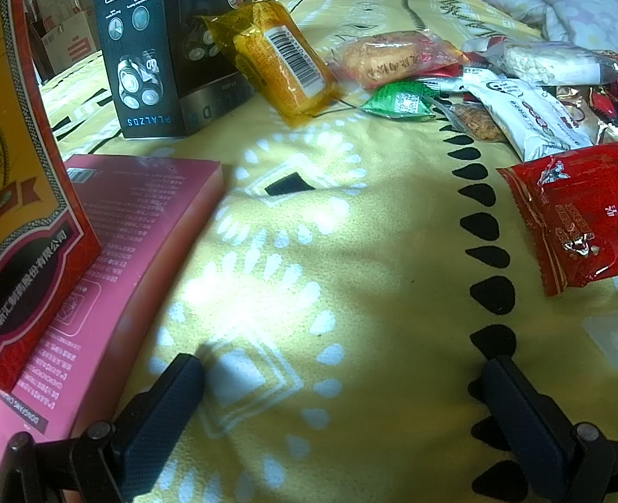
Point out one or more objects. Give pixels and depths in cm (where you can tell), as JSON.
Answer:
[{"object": "black shaver box", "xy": [148, 24], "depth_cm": 14.8}, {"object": "flat pink box", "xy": [89, 283], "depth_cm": 10.4}, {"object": "orange packet", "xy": [283, 62], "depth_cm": 18.3}, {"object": "red packet", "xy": [606, 208]}, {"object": "yellow patterned bedspread", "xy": [342, 251], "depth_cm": 11.8}]

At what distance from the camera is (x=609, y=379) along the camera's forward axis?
6.9 cm

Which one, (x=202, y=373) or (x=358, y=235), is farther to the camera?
(x=358, y=235)

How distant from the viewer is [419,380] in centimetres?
8.6

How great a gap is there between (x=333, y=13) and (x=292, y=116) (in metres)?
0.44

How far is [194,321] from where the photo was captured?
0.345ft

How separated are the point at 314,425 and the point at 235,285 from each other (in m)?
0.06

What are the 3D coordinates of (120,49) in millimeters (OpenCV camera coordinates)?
(-129, -136, 165)

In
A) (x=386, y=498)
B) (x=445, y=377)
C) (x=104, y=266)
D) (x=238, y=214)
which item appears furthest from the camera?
(x=238, y=214)

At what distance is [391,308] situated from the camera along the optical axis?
10.1cm

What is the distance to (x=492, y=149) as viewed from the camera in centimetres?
15.9

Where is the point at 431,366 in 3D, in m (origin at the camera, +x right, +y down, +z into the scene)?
(0.036, 0.034, 0.088)

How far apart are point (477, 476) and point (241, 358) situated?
0.257 feet

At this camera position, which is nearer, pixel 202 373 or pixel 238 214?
pixel 202 373

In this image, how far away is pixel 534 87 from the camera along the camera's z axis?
180mm

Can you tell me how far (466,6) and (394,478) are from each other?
1.00 m

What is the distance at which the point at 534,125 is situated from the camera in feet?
0.51

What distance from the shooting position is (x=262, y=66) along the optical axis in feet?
0.61
